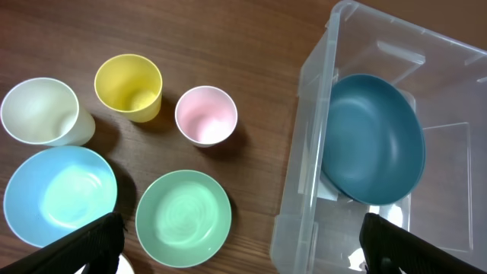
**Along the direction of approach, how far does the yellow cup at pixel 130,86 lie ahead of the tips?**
28.3 centimetres.

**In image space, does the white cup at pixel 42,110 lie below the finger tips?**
No.

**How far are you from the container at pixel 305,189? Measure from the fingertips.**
18.8 centimetres.

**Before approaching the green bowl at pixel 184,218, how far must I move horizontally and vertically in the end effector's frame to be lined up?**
Left: 8.5 centimetres, then down: 18.6 centimetres.

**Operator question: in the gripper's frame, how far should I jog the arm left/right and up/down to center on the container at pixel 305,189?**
Right: 6.7 centimetres, then down: 9.7 centimetres.

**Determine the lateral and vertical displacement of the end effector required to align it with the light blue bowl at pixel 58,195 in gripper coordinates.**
Left: 24.7 centimetres, then down: 14.1 centimetres.

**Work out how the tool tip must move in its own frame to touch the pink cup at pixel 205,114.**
Left: 5.9 centimetres, then down: 6.4 centimetres, then forward: 28.8 centimetres.

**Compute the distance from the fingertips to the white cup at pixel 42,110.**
33.9 centimetres.

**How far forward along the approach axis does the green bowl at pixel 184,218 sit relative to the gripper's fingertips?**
19.5 centimetres.

